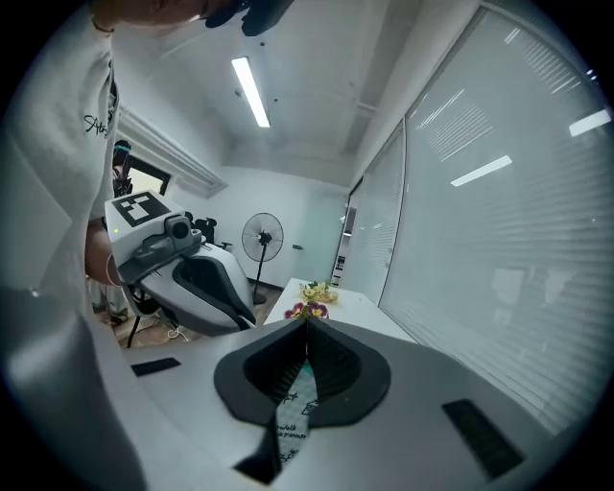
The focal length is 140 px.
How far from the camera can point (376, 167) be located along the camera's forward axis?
1.52 meters

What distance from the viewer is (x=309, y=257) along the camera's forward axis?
2.85 metres

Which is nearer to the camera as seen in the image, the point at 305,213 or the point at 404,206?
the point at 404,206

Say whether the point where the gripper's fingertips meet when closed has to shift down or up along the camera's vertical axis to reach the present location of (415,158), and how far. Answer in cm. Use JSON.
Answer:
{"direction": "up", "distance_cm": 63.3}

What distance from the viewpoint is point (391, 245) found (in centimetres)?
87.9

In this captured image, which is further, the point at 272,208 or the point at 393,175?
the point at 272,208

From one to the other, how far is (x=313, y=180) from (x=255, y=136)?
1.80m

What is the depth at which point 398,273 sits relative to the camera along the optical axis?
761 millimetres

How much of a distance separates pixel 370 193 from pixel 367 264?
0.89 metres

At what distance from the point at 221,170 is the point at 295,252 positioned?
266.1cm

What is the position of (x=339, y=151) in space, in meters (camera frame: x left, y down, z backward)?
(-0.690, -2.111, -2.883)

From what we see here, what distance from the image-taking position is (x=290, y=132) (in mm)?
2670

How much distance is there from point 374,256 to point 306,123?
2843 mm

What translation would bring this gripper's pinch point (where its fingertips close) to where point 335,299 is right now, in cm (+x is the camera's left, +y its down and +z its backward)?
(-15.4, 24.0, -65.1)

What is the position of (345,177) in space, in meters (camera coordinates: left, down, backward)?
(-0.803, -1.463, -2.889)

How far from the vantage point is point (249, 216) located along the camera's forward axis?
2880 millimetres

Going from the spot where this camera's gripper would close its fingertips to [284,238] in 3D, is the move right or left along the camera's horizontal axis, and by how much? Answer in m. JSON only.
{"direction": "left", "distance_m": 0.469}

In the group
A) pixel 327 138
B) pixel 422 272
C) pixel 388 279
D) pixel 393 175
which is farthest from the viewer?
pixel 327 138

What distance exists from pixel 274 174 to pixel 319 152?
1.12 meters

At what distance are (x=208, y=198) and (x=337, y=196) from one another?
9.598ft

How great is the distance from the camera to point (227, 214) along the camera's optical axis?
289.1cm

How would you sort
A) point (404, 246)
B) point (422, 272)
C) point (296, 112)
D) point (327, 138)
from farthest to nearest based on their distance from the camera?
point (327, 138) → point (296, 112) → point (404, 246) → point (422, 272)

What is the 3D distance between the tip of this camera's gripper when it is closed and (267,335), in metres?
0.03

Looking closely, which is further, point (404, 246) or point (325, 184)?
point (325, 184)

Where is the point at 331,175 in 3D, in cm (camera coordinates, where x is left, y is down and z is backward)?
(-49.2, -149.6, -289.4)

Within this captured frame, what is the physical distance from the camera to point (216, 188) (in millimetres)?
2917

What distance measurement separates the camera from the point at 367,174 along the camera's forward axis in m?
1.84
